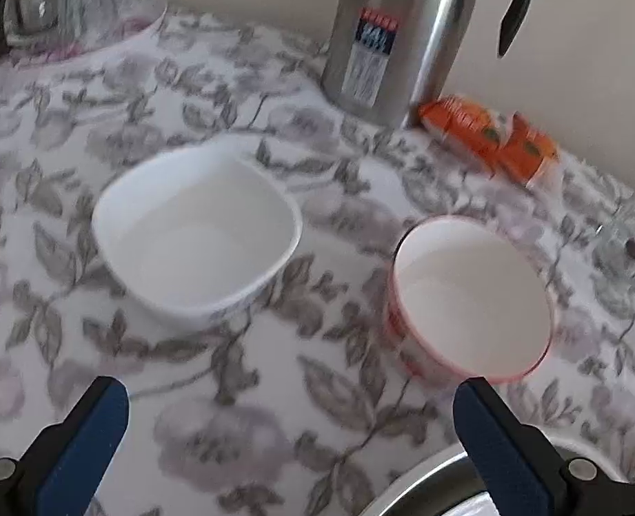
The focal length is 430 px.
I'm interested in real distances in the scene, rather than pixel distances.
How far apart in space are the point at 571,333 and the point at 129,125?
1.415ft

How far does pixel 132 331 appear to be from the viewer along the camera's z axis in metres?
0.245

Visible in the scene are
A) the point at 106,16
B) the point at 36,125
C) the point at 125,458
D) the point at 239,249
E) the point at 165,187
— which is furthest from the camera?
the point at 106,16

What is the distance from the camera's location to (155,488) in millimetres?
196

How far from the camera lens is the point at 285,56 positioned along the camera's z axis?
0.458 meters

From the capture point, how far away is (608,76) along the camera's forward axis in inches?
16.02

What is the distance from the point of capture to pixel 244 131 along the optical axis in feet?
1.203

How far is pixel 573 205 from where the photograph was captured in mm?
409

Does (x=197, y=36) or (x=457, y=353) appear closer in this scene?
(x=457, y=353)

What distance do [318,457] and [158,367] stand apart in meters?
0.109

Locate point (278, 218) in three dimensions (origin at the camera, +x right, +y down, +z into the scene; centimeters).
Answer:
(-2.3, -2.4, 24.9)

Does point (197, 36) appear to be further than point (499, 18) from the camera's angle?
Yes

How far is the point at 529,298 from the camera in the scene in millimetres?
256

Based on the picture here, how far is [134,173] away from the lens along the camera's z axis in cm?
23.6

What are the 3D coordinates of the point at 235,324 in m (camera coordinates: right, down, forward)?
(-0.052, 0.042, 0.263)

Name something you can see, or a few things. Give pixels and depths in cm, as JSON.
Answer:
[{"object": "red-rimmed bowl", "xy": [469, 297], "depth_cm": 30.0}, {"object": "square white bowl", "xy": [197, 232], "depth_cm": 29.2}]

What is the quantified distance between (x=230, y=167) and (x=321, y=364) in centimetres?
13.8

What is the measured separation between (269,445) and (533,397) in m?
0.192
